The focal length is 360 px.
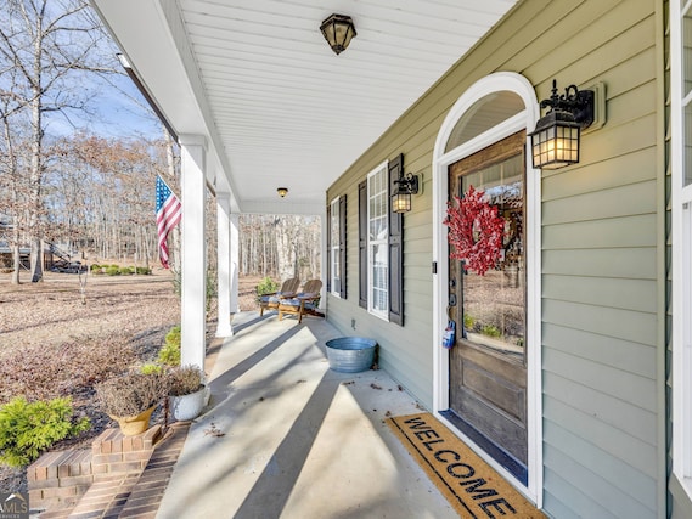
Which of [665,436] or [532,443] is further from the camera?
[532,443]

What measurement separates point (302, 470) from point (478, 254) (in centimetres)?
182

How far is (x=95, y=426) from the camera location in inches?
119

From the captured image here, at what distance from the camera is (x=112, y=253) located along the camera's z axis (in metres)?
20.2

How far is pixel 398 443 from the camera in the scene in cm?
264

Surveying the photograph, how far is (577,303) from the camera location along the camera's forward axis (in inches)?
68.2

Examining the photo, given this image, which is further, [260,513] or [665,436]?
[260,513]

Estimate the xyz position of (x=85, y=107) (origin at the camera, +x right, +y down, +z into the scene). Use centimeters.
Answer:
(-627, -366, 849)

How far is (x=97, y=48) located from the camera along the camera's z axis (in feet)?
24.3

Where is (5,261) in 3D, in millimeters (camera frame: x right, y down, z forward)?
(-13560, 96, 13979)

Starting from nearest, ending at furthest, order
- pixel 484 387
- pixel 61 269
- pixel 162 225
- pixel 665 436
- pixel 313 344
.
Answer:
pixel 665 436, pixel 484 387, pixel 162 225, pixel 313 344, pixel 61 269

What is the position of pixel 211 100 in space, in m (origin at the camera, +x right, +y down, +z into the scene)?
(-1.24, -1.46, 3.26)

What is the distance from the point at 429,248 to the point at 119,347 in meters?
4.68

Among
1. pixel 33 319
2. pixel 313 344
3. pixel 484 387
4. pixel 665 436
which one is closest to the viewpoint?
pixel 665 436

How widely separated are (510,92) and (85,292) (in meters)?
12.0

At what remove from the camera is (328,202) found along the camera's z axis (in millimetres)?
7706

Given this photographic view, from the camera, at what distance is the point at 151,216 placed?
45.2 ft

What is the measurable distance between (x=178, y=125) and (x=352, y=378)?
10.3 ft

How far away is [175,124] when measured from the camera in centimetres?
317

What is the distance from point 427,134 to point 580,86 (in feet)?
5.20

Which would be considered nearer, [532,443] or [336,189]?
[532,443]

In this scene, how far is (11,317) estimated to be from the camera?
21.9 ft

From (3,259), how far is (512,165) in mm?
18437
